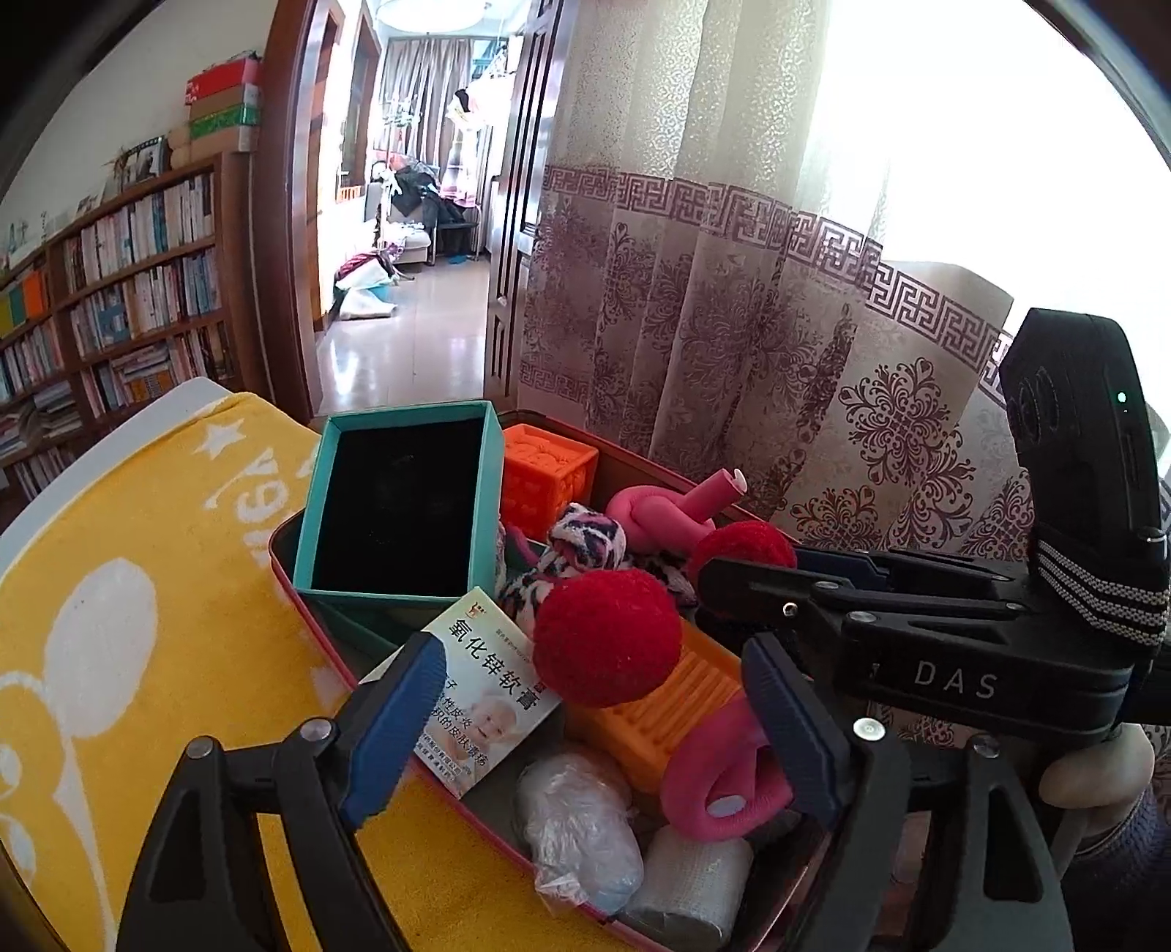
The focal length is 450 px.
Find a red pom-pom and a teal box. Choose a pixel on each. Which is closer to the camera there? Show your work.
Red pom-pom: pixel (607, 636), depth ≈ 10.8 cm
Teal box: pixel (404, 487), depth ≈ 17.3 cm
Comparison: 10.8 < 17.3
Closer: red pom-pom
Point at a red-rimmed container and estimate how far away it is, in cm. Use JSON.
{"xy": [356, 646], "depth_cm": 18.0}
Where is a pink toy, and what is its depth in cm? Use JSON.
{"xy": [725, 785], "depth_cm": 10.3}
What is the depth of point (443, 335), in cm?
236.4
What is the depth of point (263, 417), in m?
0.34
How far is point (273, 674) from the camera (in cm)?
17.3
